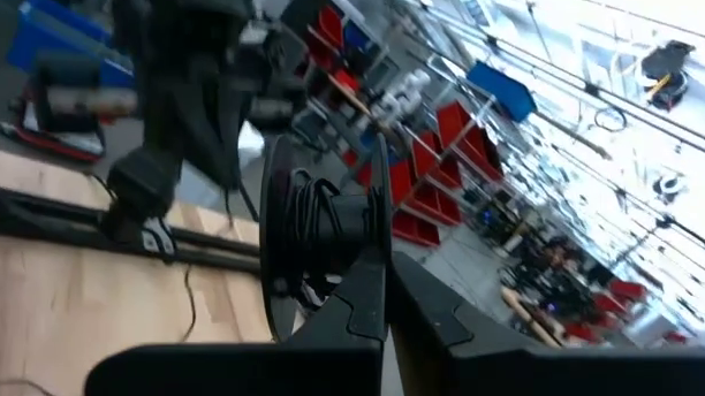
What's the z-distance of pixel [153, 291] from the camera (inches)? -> 22 inches.
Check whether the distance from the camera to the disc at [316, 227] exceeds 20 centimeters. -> No.
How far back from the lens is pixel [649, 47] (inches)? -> 137 inches.
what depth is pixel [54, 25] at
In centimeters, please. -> 152 centimeters.
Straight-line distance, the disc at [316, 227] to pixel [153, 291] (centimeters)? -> 54 centimeters.
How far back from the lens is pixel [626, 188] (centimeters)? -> 391 centimeters.
